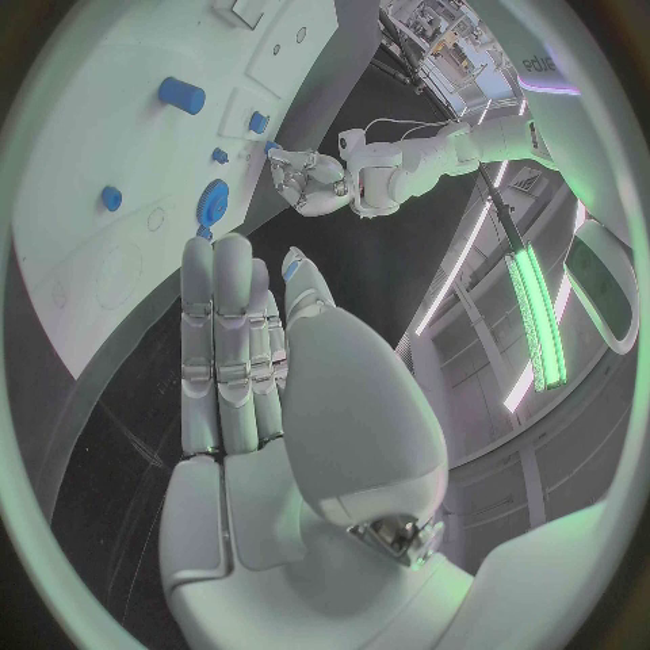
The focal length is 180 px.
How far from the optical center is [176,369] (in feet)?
1.923

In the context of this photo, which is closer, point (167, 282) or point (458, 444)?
point (167, 282)

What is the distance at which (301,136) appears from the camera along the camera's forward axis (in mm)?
385

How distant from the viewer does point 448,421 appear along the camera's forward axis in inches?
73.23

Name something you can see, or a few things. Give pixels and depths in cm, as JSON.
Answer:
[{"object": "disc", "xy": [213, 203], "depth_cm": 21.1}]

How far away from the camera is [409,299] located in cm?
126.4

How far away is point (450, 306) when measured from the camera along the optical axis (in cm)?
255.3

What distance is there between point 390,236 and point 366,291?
351mm

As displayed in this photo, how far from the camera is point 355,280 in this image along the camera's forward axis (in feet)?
3.985

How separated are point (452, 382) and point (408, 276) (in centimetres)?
192.3

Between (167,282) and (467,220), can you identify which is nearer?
(167,282)

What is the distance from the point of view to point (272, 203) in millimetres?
530

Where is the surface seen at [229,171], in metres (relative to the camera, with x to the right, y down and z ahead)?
(-0.138, -0.190, 0.224)

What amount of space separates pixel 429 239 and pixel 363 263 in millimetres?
533

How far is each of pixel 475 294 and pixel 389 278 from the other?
2.167 meters

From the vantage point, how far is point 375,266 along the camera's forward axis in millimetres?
1180

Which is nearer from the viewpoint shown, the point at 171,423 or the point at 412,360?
the point at 171,423

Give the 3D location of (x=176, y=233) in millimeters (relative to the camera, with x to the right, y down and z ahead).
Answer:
(-188, -96, 186)
